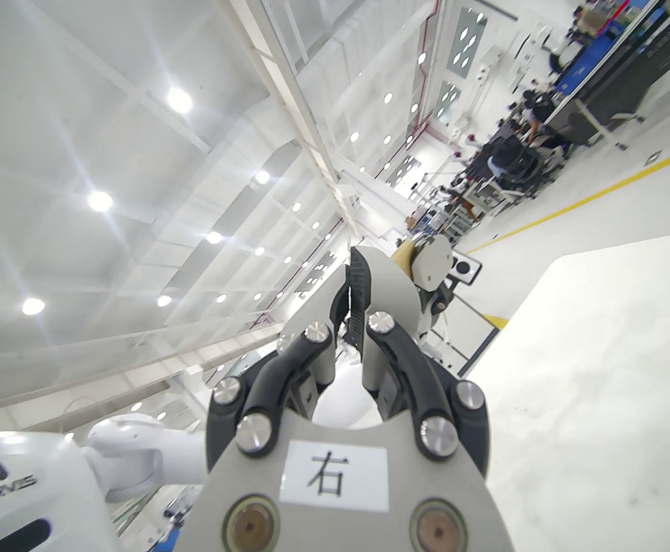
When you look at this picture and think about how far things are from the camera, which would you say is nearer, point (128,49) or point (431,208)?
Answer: point (128,49)
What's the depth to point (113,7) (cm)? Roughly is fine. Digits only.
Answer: 179
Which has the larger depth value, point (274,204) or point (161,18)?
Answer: point (274,204)
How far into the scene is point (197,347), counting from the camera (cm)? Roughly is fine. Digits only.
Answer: 500
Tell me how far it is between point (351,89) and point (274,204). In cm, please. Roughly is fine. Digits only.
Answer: 233
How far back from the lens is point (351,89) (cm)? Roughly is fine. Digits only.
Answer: 414
